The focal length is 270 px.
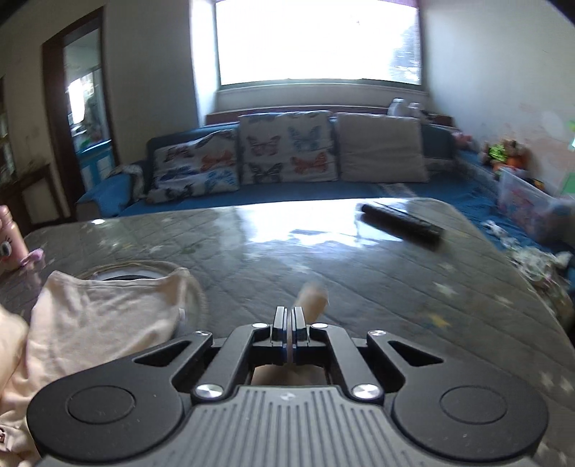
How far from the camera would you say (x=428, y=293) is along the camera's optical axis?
30.0 centimetres

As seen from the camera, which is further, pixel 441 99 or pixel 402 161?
pixel 441 99

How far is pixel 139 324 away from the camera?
0.28 m

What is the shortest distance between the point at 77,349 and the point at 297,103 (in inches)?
100.11

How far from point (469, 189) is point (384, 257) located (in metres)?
1.56

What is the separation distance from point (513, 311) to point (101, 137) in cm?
468.4

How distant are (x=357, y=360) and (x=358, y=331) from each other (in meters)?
0.20

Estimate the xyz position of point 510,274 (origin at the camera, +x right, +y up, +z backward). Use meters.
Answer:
(0.346, -0.038, -0.307)

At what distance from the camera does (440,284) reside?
0.31 metres

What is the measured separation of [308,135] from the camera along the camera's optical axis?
5.295ft

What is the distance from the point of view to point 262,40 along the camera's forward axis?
6.606 ft

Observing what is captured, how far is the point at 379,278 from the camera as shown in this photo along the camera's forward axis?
1.090 feet

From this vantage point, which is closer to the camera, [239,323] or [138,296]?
[239,323]

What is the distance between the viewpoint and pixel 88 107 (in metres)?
2.75

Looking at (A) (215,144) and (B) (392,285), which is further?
(A) (215,144)

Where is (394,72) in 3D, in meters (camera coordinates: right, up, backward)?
(1.096, 1.821, -2.145)

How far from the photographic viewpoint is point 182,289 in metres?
0.32

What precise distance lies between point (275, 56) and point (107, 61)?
5.153 feet

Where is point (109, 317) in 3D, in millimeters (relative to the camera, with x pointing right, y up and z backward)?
(-236, -90, -289)

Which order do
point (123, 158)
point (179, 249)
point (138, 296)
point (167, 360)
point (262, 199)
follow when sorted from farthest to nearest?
1. point (123, 158)
2. point (262, 199)
3. point (179, 249)
4. point (138, 296)
5. point (167, 360)

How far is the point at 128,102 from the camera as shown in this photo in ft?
5.35

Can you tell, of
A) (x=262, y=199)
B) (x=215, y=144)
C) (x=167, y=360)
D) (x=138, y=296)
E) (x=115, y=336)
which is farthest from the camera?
(x=215, y=144)

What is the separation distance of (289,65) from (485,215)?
218.1 cm
